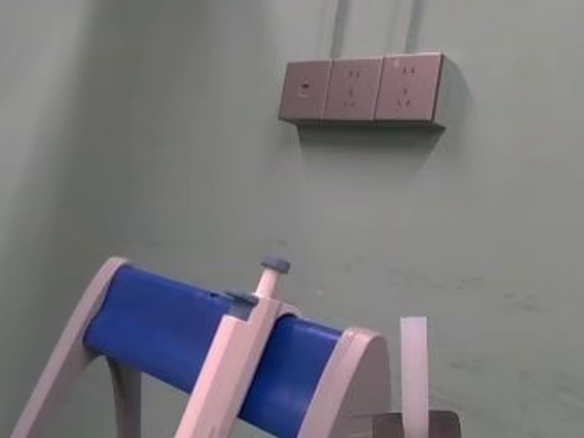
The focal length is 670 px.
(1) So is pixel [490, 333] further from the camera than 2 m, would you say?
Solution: No
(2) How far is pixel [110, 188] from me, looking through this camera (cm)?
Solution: About 128.6 cm
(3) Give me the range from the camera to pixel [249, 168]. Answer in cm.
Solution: About 103.5 cm
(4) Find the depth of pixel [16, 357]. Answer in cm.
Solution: About 142.9 cm
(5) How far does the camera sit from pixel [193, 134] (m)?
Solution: About 1.143 m
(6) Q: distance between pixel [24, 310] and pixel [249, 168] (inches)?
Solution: About 26.6 in
